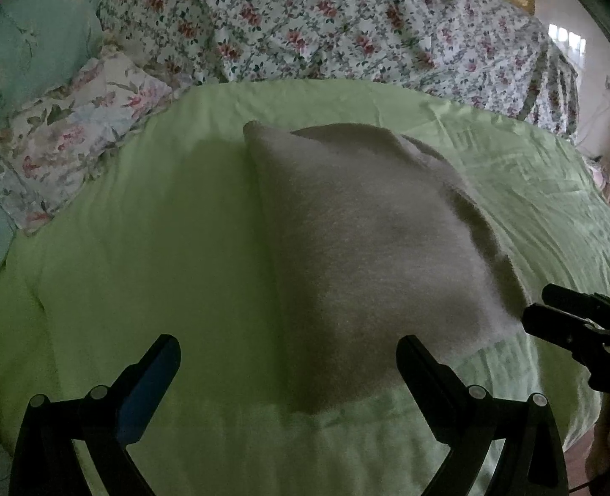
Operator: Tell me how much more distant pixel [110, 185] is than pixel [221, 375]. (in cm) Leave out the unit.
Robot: 13.3
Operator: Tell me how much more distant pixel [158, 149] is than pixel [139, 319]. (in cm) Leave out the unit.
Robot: 15.0
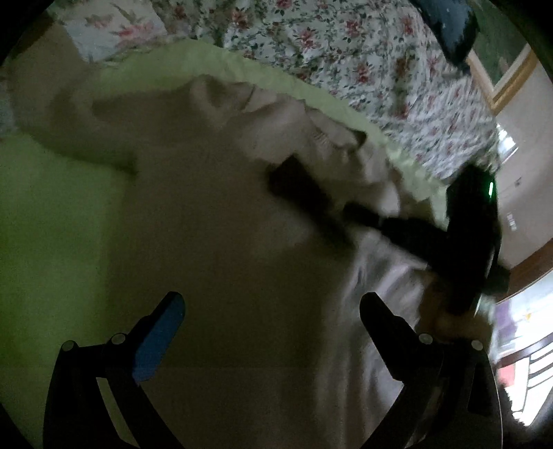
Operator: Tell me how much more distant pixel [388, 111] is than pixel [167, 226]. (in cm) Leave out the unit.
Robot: 25.9
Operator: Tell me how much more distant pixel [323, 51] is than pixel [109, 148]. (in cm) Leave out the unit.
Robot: 17.9
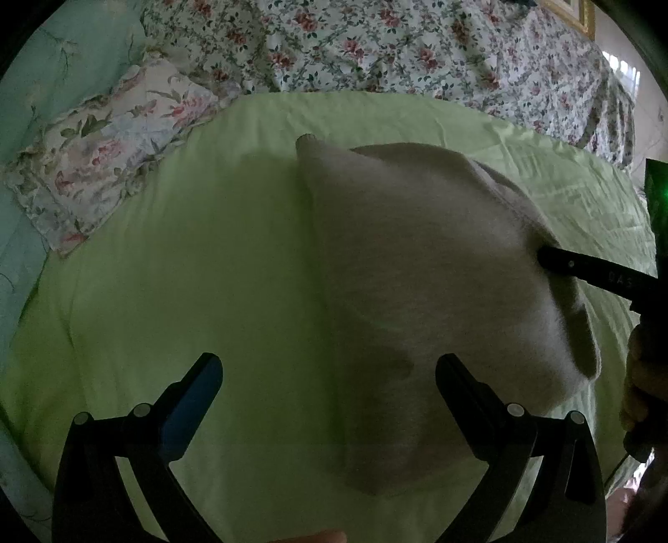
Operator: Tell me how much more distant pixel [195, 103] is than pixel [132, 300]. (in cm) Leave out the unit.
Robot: 14.1
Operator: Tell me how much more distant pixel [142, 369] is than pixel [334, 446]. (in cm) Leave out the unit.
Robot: 2.5
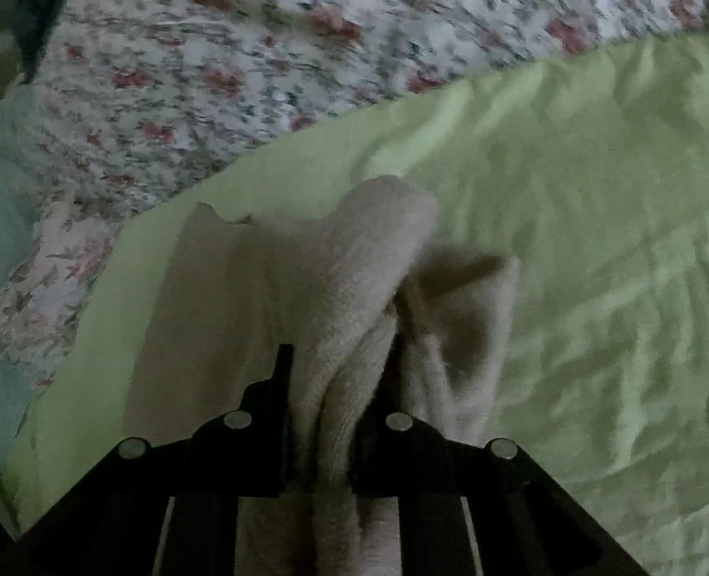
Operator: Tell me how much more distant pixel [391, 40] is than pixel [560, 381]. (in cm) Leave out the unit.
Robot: 9.9
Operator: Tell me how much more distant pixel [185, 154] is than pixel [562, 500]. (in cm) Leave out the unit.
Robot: 34.6
